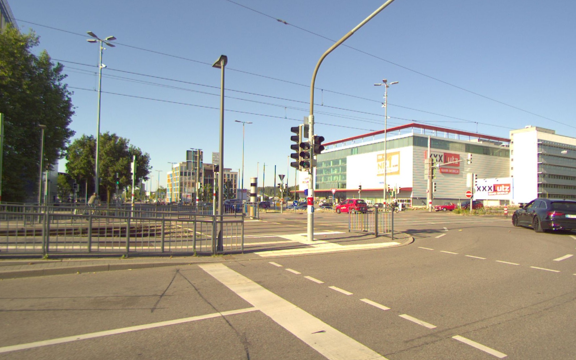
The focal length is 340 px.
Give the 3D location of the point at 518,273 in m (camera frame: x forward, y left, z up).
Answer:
(6.71, -4.48, -1.74)

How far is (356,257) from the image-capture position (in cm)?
793

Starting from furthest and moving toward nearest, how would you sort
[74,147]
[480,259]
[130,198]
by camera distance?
[74,147]
[130,198]
[480,259]

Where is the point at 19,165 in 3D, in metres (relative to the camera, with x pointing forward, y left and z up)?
(33.85, 27.63, 1.43)

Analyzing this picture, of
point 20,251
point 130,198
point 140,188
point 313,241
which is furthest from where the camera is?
point 140,188

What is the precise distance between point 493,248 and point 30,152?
34.7 meters

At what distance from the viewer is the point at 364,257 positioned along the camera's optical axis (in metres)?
8.07

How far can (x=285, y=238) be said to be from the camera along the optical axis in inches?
415

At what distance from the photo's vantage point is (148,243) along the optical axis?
850 centimetres

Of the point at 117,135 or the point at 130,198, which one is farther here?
the point at 117,135

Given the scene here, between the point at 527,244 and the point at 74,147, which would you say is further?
the point at 74,147

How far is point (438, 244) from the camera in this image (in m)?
10.2

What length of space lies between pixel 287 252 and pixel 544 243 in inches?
325

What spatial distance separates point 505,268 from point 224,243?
6.13 m

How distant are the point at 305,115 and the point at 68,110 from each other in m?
30.1

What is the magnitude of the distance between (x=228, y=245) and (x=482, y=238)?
342 inches

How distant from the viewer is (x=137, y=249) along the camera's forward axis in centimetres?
766

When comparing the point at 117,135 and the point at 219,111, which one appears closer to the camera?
the point at 219,111

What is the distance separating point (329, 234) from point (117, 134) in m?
48.6

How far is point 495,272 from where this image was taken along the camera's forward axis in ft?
22.1

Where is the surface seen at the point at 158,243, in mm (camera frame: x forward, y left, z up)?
(8628, 3372, -1596)

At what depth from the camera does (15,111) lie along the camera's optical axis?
28.2 m

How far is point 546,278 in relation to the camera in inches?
248
